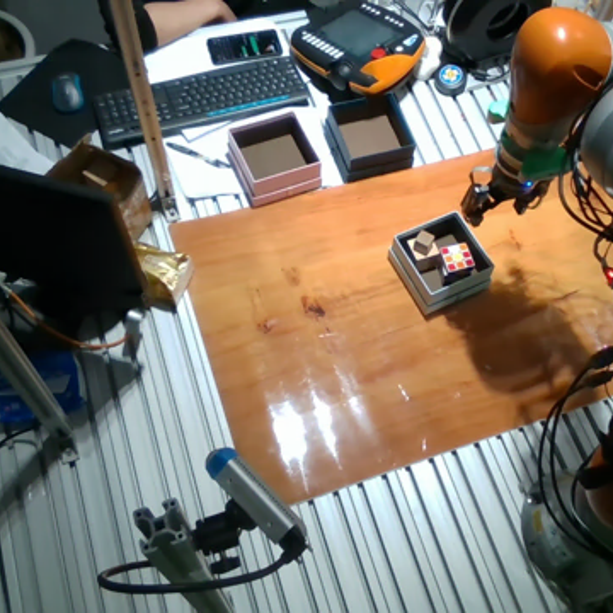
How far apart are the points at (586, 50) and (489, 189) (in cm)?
33.0
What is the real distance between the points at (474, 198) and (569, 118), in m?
0.247
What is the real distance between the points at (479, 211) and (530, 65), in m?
0.337
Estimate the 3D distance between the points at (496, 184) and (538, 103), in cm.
23.3
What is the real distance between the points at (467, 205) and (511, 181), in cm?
10.2
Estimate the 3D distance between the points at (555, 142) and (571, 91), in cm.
12.1
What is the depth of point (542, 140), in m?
1.081
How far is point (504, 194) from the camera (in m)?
1.247
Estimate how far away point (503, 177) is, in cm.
120.2
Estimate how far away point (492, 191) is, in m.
1.238
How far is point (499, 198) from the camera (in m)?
1.253
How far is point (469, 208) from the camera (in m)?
1.262
